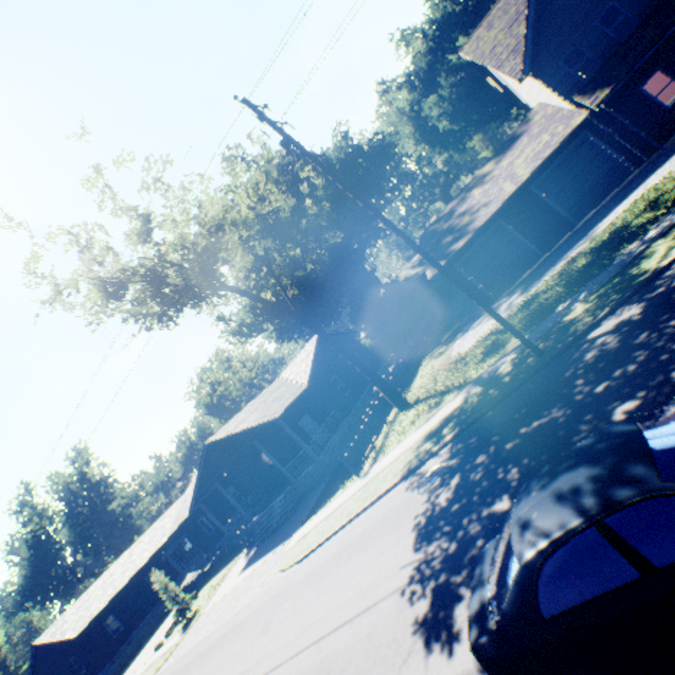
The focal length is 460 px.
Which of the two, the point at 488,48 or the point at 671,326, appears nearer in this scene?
the point at 671,326

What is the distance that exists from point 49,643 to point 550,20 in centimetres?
5762

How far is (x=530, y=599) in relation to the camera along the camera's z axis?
5006mm

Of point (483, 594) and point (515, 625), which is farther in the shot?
point (483, 594)

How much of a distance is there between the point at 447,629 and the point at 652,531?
503cm

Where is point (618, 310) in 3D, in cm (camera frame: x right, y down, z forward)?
(692, -77, 1217)

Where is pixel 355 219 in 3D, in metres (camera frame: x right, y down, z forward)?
(2.15, -15.37, 58.24)

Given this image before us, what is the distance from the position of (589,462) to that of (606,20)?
112 ft

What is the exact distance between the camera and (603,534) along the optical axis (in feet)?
15.1

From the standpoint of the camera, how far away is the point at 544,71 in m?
22.0

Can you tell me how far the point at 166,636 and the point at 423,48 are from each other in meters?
66.3

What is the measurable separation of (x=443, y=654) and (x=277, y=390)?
26.9 metres

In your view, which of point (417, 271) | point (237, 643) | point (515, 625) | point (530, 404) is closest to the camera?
point (515, 625)

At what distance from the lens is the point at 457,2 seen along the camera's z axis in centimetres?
5774

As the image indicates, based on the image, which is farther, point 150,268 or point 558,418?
point 150,268

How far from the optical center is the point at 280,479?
118 ft

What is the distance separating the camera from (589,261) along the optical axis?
1712 cm

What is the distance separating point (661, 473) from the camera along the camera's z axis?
4471mm

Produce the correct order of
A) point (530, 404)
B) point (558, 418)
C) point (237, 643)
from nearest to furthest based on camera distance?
1. point (558, 418)
2. point (530, 404)
3. point (237, 643)

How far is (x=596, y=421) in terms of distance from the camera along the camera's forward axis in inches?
363

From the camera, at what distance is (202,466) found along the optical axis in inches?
1204

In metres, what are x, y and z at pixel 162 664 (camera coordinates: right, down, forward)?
(-9.49, 17.20, 25.94)

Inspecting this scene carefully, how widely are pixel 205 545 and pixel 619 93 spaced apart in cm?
4292
